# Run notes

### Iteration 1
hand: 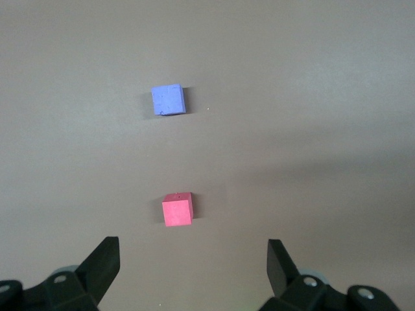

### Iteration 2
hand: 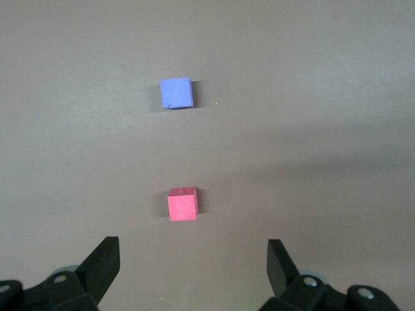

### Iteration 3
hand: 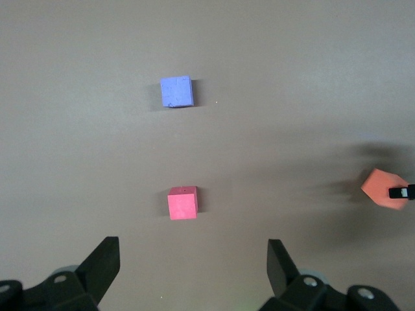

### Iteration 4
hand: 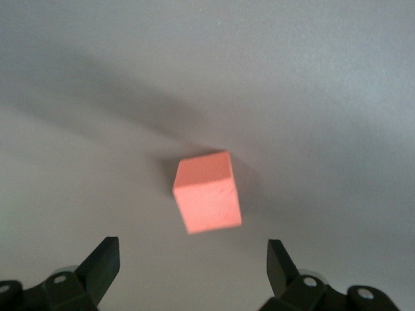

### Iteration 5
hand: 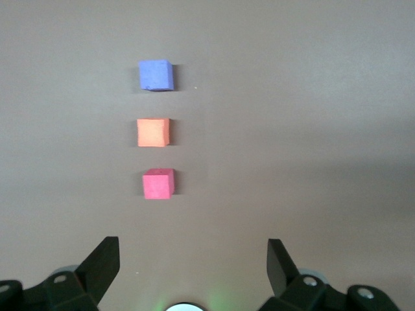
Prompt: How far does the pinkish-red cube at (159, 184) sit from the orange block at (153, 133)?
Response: 118 mm.

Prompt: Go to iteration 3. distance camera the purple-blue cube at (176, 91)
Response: 520 mm.

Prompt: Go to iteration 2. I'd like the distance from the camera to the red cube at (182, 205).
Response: 563 mm.

